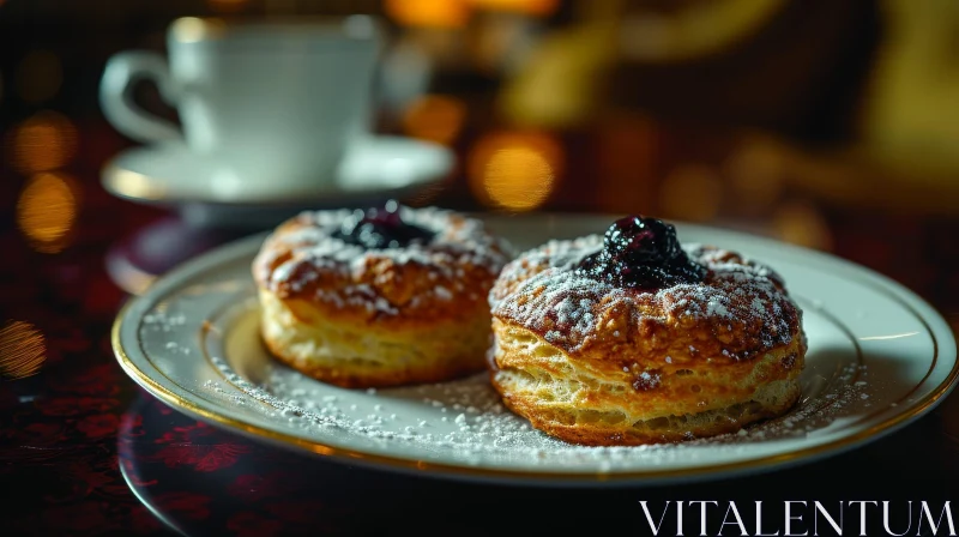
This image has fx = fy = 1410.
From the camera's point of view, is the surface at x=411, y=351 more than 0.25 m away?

Yes.

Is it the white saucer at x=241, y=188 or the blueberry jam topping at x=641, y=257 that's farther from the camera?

The white saucer.

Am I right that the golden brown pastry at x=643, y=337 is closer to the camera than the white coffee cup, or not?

Yes.

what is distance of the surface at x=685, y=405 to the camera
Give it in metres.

0.36 m.

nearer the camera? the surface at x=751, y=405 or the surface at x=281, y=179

The surface at x=751, y=405.

